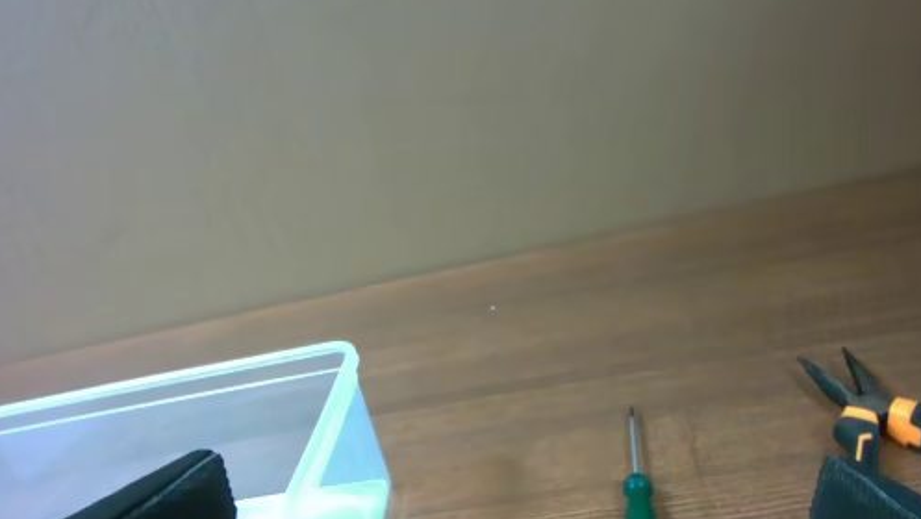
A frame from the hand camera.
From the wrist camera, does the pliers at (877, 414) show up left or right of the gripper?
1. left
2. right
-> 2.
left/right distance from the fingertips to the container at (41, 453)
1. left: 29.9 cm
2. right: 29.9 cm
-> 1.
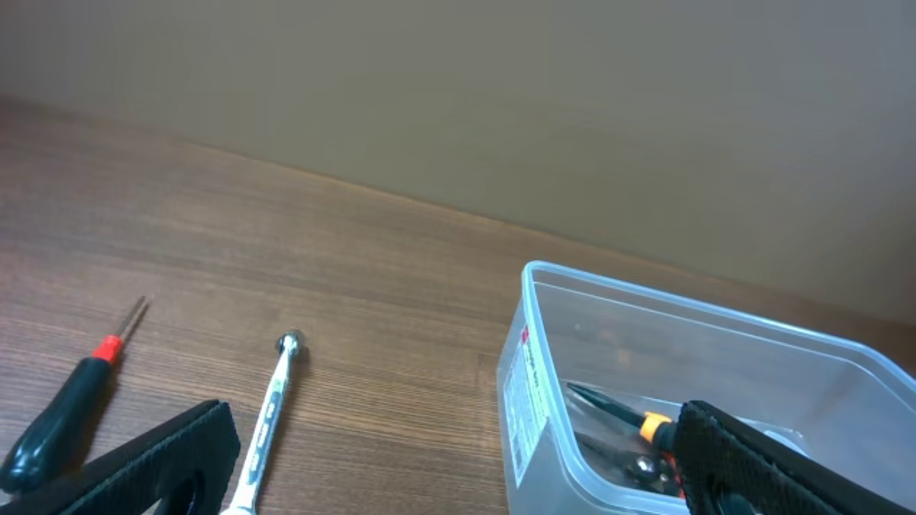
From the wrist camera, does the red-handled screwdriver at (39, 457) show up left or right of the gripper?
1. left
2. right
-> 1.
